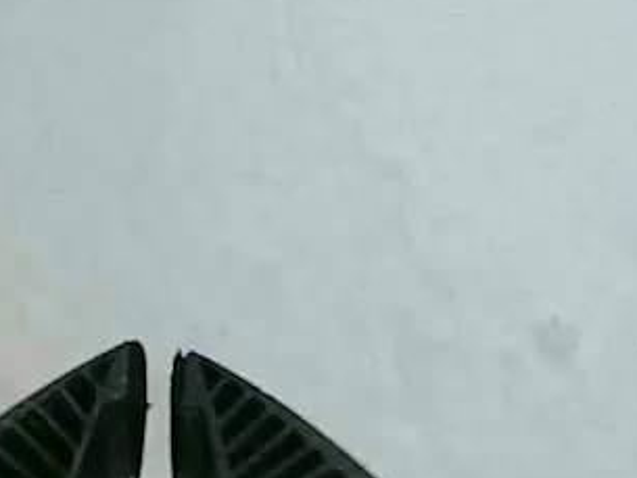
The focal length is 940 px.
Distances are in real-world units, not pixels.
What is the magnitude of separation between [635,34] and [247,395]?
0.945 feet

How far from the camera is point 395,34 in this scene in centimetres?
35.6

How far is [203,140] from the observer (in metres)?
0.312

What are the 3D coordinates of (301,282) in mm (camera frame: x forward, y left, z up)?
(276, 5, -13)

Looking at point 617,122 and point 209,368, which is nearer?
point 209,368

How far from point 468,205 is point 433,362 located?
0.061 m

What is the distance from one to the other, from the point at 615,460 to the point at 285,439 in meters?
0.159

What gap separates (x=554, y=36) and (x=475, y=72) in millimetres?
37

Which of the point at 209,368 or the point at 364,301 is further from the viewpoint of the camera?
the point at 364,301

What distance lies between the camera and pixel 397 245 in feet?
0.949

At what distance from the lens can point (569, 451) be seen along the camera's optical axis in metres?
0.249

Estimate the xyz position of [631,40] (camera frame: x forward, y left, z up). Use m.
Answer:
(0.362, -0.112, 0.072)

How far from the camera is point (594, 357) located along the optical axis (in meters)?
0.268

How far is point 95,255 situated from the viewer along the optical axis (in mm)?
276

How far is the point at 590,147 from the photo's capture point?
1.061 feet

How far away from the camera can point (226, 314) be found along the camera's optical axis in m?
0.267

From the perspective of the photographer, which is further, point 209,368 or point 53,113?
point 53,113

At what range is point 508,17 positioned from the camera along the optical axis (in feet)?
1.205

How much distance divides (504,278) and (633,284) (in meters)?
0.037

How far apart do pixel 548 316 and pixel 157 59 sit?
0.162 metres

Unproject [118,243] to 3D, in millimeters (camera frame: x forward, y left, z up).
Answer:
(280, 60, -1)
